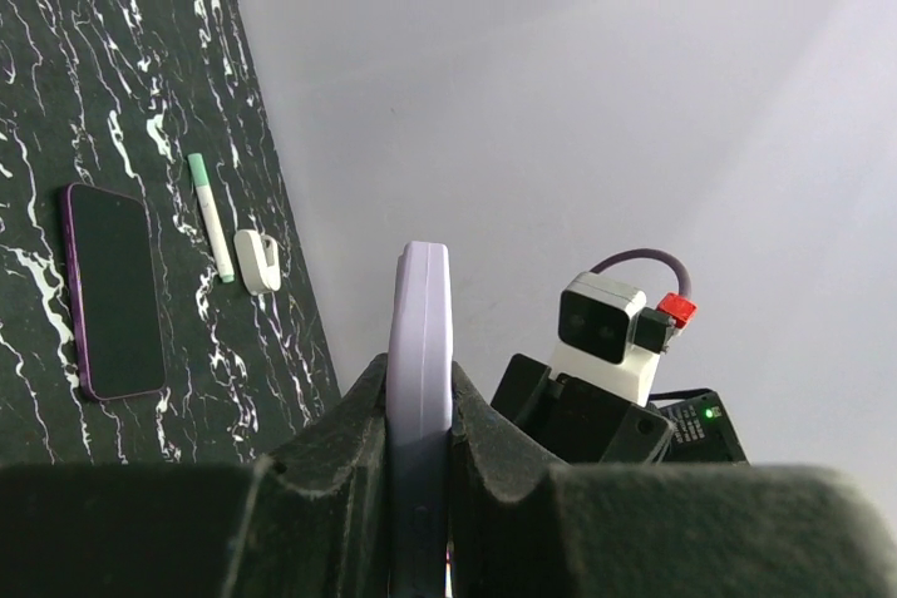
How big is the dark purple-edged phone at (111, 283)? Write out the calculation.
Physical size: about 14.5 cm
Edges: (100, 190), (125, 396)
Size in the image = sqrt((125 - 100)^2 + (396 - 190)^2) = 208 px
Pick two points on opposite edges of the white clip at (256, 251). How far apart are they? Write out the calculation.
Physical size: about 6.4 cm
Edges: (252, 230), (266, 291)
Size in the image = sqrt((266 - 252)^2 + (291 - 230)^2) = 63 px
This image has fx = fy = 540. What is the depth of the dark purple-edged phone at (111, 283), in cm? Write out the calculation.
Depth = focal length * physical size / size in the image = 540 * 14.5 / 208 = 37.6 cm
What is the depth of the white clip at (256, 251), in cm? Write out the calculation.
Depth = focal length * physical size / size in the image = 540 * 6.4 / 63 = 54.9 cm
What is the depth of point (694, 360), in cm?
70.1
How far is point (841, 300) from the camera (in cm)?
65.0
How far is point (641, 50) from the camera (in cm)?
64.0
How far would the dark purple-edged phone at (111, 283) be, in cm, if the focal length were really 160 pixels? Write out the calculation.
Depth = focal length * physical size / size in the image = 160 * 14.5 / 208 = 11.2 cm
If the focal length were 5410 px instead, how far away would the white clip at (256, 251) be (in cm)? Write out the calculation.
Depth = focal length * physical size / size in the image = 5410 * 6.4 / 63 = 549.6 cm
